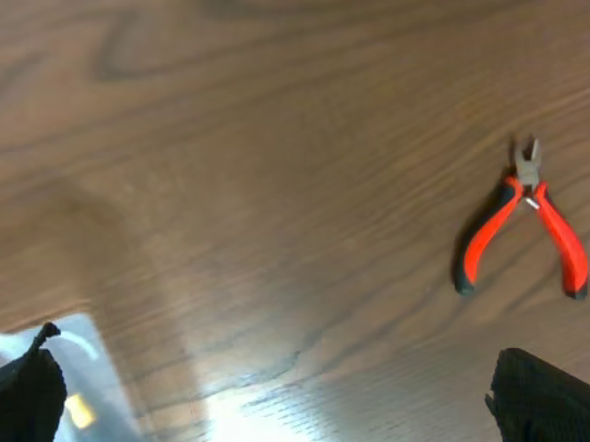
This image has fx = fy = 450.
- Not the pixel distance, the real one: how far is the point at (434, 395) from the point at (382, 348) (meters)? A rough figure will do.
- 0.05m.
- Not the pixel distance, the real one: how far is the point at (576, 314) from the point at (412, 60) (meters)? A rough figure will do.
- 0.20m.
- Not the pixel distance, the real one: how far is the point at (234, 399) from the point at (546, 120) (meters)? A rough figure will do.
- 0.28m.
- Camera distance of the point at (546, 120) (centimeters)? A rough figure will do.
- 30cm.
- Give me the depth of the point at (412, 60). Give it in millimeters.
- 304mm.
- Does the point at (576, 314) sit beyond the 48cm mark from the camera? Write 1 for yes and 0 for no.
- 0
